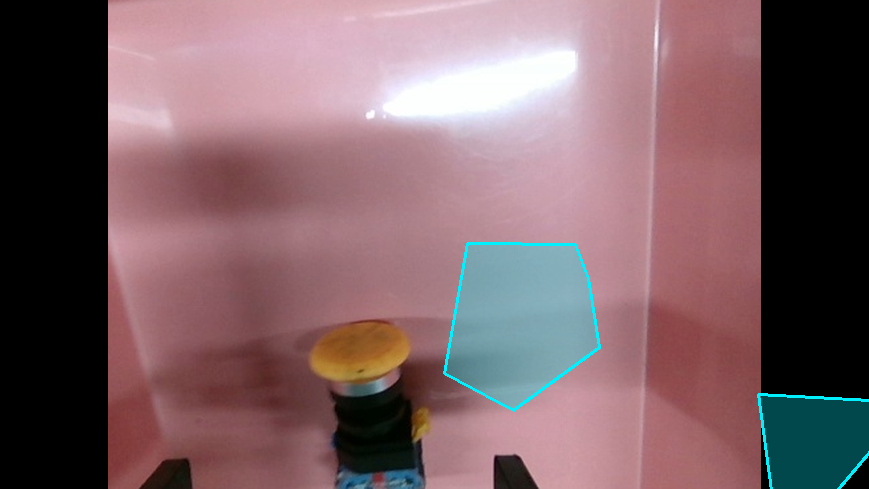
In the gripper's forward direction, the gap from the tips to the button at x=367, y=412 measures three centimetres.
